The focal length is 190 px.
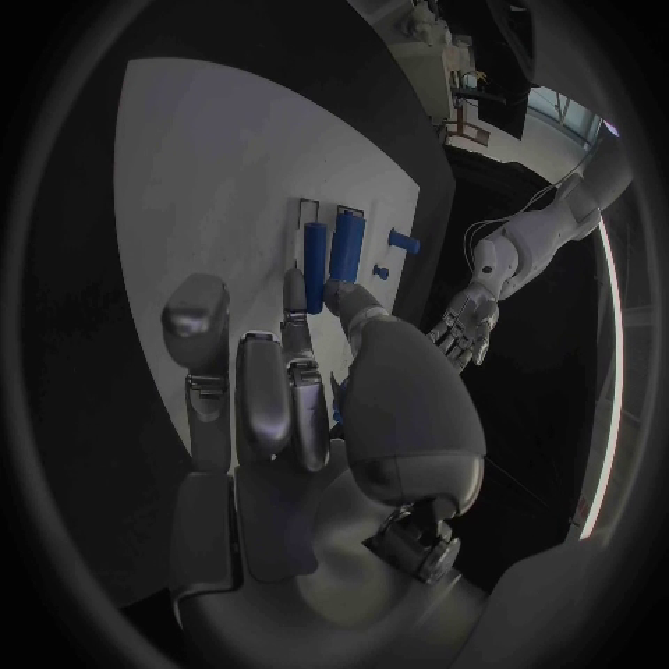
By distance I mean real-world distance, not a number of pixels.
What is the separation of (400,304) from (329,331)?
0.802 ft

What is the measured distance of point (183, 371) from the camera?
0.364 ft

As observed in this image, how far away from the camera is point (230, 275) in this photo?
11.7 cm

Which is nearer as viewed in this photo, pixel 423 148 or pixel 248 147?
pixel 248 147

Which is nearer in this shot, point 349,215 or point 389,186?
point 349,215

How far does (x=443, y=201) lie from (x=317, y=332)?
0.521 m

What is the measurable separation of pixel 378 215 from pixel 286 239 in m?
0.133

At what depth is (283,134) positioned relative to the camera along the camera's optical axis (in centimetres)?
10.3

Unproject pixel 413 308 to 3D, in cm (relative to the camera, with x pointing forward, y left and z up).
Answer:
(51.3, -24.1, 5.9)

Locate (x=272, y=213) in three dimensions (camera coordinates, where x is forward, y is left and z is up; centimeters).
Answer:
(12.3, 4.3, 7.1)

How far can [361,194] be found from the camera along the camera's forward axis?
184 mm

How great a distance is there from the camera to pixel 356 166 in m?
0.163

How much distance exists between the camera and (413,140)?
0.221 m

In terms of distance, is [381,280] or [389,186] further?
[381,280]

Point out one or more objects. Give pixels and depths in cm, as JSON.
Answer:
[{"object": "block", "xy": [347, 244], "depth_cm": 15.5}]

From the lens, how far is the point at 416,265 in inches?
16.02

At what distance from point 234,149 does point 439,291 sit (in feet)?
2.765

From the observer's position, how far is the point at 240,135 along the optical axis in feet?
0.274
